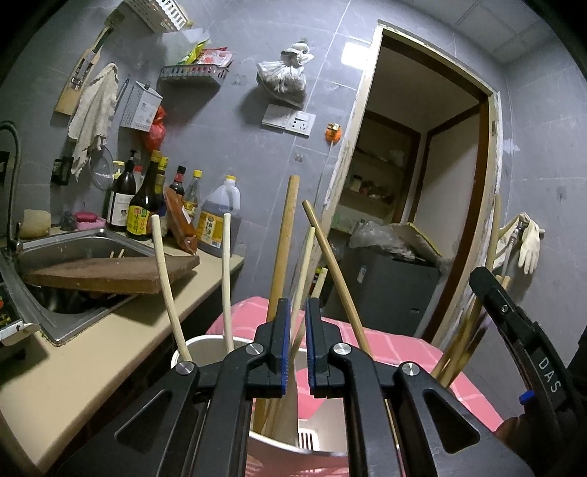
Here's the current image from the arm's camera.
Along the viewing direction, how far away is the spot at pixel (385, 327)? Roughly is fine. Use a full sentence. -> Relative to the camera, the spot at pixel (385, 327) sits at a depth of 1200 mm.
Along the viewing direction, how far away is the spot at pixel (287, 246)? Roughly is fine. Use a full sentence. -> Relative to the camera, the spot at pixel (287, 246) sits at a depth of 141 mm.
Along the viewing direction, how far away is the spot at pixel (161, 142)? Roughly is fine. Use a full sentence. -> Relative to the camera, the spot at pixel (161, 142) sits at a depth of 680 mm.
